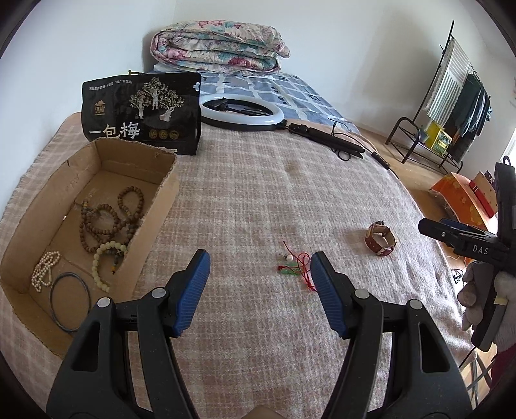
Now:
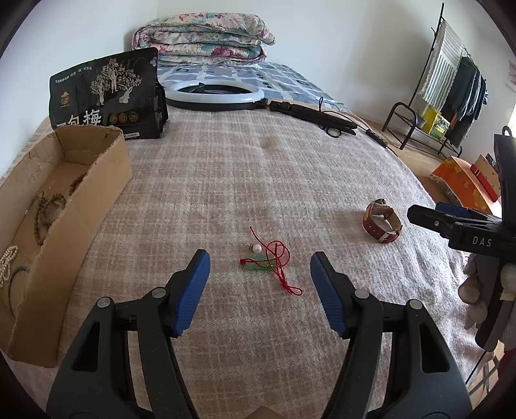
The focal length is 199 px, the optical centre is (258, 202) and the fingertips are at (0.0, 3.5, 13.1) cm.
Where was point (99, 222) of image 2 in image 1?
[156, 234]
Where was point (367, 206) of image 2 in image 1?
[369, 226]
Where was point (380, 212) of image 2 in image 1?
[379, 230]
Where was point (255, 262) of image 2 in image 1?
[289, 268]
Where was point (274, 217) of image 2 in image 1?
[301, 234]
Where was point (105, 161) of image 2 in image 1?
[167, 184]
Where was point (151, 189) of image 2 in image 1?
[199, 206]
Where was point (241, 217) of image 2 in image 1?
[275, 233]
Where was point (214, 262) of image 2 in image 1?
[259, 268]
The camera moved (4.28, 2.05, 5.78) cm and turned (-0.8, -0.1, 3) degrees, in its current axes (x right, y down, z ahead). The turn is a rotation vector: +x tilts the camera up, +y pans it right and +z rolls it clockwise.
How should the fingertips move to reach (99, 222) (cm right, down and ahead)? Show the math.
Same point in image 1: (156, 234)
Lens distortion: too large to triangulate
Estimated depth ≈ 15.1 cm
Right of the camera ≈ -15.9 cm
Down from the camera ≈ 2.0 cm
Offset = (right, down, depth) - fingertips = (-15.9, 2.0, 15.1) - (0.0, 3.5, 13.1) = (-15.9, -1.5, 2.0) cm
Is that point where the fingertips would close? no
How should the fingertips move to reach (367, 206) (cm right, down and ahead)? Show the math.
Same point in image 1: (369, 226)
Lens distortion: too large to triangulate
Estimated depth ≈ 23.6 cm
Right of the camera ≈ 14.4 cm
Down from the camera ≈ 0.5 cm
Offset = (right, down, depth) - fingertips = (14.4, 0.5, 23.6) - (0.0, 3.5, 13.1) = (14.4, -3.0, 10.5) cm
Is that point where the fingertips would close? no
